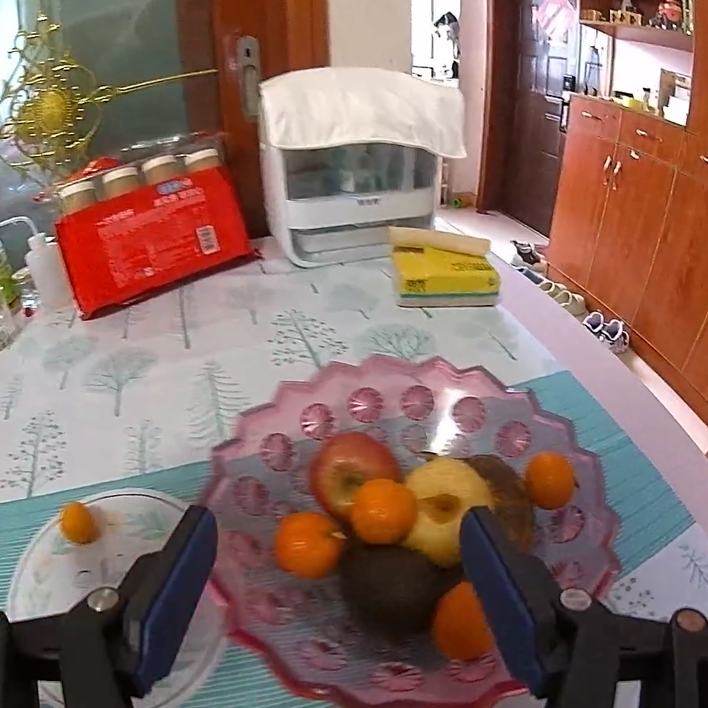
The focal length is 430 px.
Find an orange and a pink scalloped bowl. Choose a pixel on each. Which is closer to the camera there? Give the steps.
Orange: at (385, 509), depth: about 24.9 cm
Pink scalloped bowl: at (444, 410), depth: about 35.3 cm
Compare the depths: 24.9 < 35.3
Answer: orange
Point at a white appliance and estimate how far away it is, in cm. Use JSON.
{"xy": [354, 144], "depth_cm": 54.1}
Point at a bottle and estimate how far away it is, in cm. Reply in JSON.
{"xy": [46, 266], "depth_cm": 56.7}
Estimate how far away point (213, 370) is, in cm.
46.6
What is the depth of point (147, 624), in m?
0.068
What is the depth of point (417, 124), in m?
0.511
